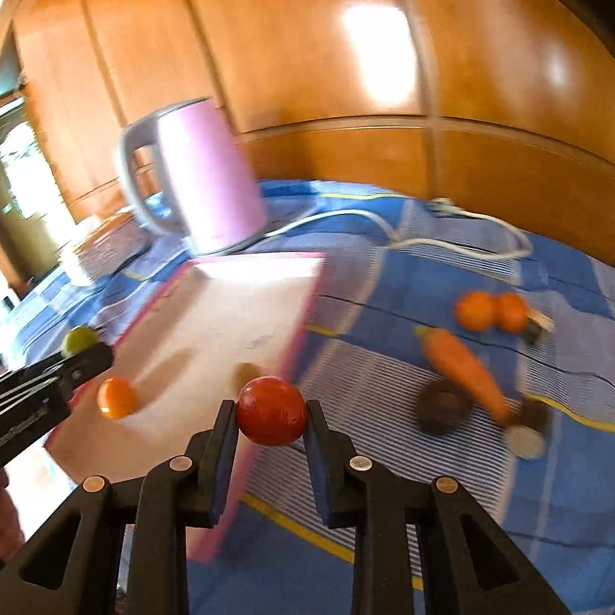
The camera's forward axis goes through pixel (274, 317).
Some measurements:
(1) Suppose the camera sits at the origin with axes x right, y down, z forward. Where, in inches, is the carrot?
Solution: (5.4, 1.1, 6.8)
